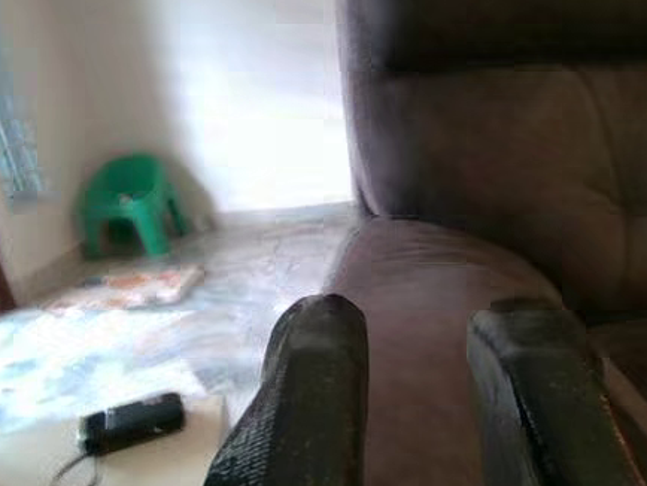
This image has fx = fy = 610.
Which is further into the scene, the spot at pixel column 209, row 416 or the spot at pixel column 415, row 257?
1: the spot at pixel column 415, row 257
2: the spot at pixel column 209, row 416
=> 2
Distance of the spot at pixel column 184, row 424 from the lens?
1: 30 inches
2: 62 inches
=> 1
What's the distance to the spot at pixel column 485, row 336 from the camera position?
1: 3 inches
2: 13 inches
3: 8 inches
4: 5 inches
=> 1
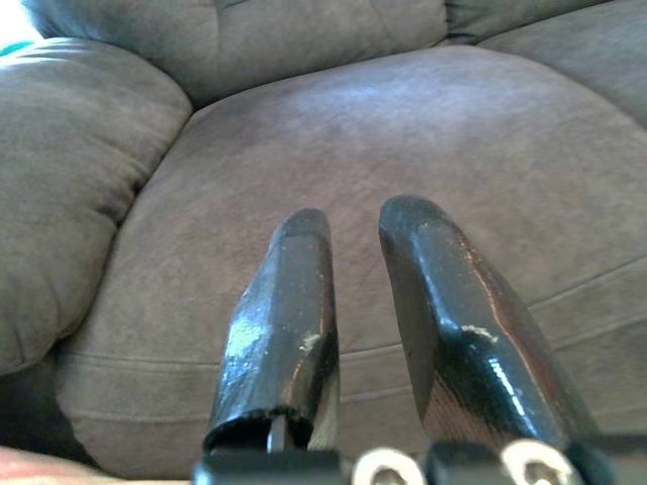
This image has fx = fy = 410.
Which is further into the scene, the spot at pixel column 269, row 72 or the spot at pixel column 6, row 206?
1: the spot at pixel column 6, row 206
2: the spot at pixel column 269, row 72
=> 2
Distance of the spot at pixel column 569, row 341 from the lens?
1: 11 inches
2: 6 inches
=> 1
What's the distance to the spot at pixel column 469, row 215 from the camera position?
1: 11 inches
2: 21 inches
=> 1
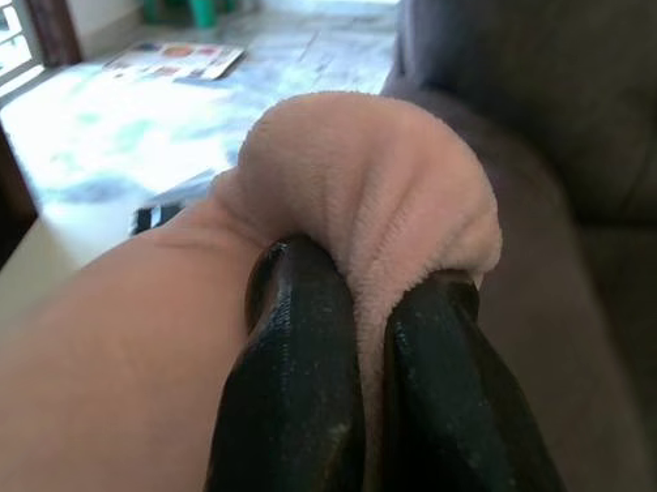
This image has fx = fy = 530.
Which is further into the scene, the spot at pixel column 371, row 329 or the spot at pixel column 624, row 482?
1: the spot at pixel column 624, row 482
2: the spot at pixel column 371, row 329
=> 1
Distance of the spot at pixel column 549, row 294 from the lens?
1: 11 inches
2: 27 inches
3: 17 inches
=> 3
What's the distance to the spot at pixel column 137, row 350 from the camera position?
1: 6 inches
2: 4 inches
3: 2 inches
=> 2
